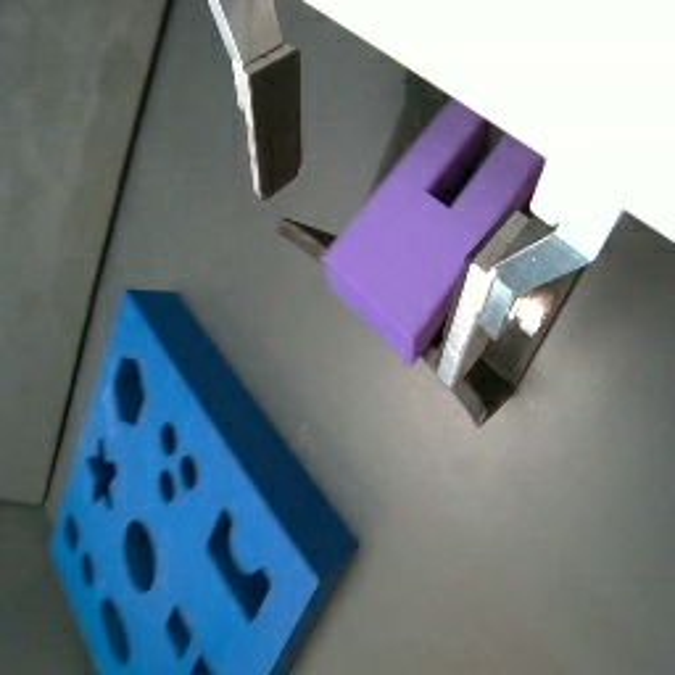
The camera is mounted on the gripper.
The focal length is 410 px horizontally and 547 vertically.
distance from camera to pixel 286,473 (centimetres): 28.2
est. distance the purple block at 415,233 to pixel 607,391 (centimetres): 11.2
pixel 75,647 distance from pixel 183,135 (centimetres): 40.7
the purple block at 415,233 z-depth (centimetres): 18.6
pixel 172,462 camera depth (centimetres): 29.7
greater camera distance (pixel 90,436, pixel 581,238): pixel 90,436
